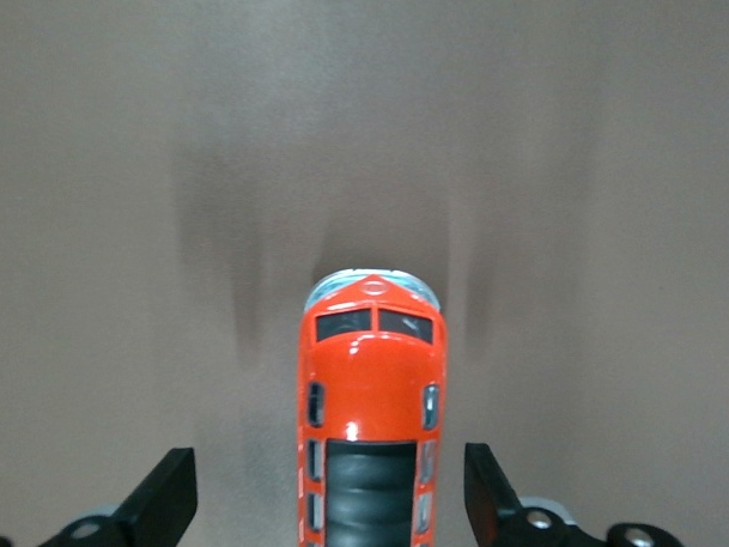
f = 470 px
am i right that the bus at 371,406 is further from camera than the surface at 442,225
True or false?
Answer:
False.
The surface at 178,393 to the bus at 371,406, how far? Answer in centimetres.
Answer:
Approx. 9.4 cm.
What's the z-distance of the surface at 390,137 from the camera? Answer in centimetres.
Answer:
Approx. 17.0 cm.
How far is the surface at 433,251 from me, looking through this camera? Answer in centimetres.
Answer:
Approx. 17.7 cm.
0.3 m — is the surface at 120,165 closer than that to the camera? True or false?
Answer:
True.
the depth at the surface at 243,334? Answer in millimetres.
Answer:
Approx. 182 mm.
